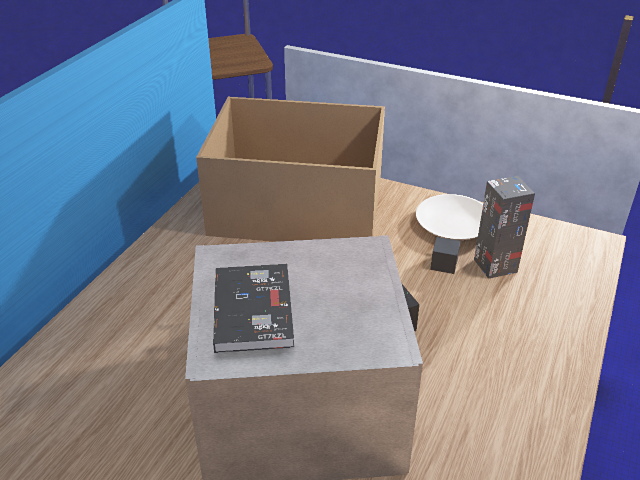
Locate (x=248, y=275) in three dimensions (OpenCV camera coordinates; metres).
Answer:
(-0.117, 0.058, 1.171)

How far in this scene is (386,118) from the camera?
2.202 metres

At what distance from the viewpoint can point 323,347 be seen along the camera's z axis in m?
1.070

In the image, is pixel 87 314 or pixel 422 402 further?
pixel 87 314

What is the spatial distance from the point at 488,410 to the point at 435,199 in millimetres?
642

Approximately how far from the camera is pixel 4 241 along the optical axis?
56.23 inches

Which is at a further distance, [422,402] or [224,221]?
[224,221]

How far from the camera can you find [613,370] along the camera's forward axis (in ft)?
7.913

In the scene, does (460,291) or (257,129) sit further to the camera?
(257,129)

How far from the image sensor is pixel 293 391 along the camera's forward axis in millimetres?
1052

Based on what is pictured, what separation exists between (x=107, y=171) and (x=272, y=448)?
0.843 meters

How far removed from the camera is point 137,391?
53.05 inches

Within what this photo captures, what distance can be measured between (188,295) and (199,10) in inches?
30.39

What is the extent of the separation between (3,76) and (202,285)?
11.906 ft

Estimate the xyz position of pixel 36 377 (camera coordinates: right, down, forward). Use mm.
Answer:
(-543, 264, 1375)

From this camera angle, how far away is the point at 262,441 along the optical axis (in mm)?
1117

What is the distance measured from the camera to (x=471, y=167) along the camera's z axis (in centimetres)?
217.5
